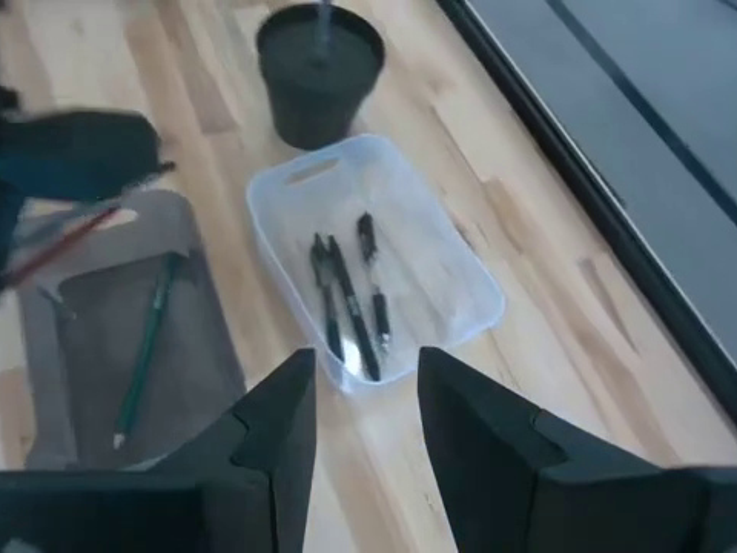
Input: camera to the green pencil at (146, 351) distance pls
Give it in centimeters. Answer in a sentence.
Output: The distance from the camera to the green pencil at (146, 351) is 40.3 centimetres.
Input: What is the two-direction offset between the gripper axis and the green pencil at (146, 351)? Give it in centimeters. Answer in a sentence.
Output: The alignment correction needed for the green pencil at (146, 351) in the gripper's own frame is 15.1 centimetres left and 14.0 centimetres down.
